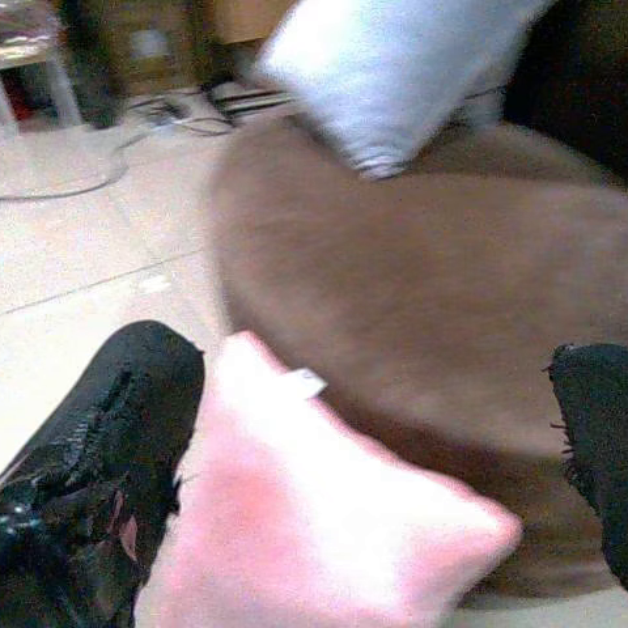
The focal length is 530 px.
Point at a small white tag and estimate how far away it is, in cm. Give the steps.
Position in the image: (302, 382)
Opposite edges: (280, 383), (326, 383)
Span in pixels = 326 - 280 = 46 px
Real span ~ 3.8 cm
Distance = focal length * real span / span in pixels = 530 * 3.8 / 46 = 43.8 cm
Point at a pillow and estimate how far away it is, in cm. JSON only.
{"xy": [378, 71], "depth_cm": 56.7}
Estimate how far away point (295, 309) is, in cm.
47.8
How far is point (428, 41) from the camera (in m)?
0.549
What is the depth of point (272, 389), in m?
0.443
